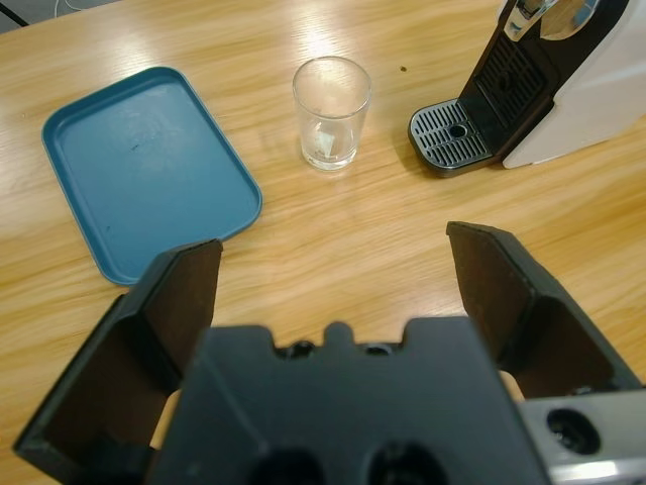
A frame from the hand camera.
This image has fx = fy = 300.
What depth does the camera see the spot at (481, 188) at, in cm?
roughly 34.5 cm
What depth does the camera see the spot at (8, 160) at, in cm?
roughly 32.1 cm
What depth does the camera see the spot at (132, 207) at, in cm?
roughly 31.3 cm
What depth does the camera see the spot at (131, 236) at, in cm?
roughly 30.4 cm
